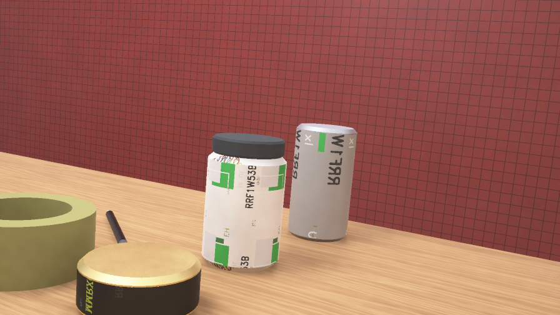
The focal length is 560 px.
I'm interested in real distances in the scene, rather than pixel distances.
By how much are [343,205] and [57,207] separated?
285 mm

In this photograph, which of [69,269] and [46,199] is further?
[46,199]

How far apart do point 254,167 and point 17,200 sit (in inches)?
8.21

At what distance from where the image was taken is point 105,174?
87.0 centimetres

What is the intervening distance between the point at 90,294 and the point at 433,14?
70.7 centimetres

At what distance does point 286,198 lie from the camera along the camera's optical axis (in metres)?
1.028

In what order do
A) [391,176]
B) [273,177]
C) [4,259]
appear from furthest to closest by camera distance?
[391,176] → [273,177] → [4,259]

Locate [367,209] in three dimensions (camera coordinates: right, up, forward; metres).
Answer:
(0.149, -0.088, 0.959)

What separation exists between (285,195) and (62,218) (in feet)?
2.039

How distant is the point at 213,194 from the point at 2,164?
549 mm

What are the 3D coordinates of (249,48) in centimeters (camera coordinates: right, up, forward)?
(-5.7, 20.1, 103.7)

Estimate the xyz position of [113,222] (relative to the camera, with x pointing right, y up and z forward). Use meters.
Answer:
(-0.172, -0.067, 0.580)

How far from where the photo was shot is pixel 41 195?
0.499m

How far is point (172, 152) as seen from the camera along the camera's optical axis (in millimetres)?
1136

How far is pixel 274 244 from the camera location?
49.6 cm

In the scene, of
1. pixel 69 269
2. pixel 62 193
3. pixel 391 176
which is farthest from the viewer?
pixel 391 176

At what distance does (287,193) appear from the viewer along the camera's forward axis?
3.365ft

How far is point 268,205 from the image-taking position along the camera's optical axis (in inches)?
18.93

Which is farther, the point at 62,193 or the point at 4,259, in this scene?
the point at 62,193

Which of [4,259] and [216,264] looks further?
[216,264]

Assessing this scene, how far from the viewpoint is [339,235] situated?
60.4 centimetres

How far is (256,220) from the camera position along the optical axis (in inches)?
18.79

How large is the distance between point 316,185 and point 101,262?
0.266 meters
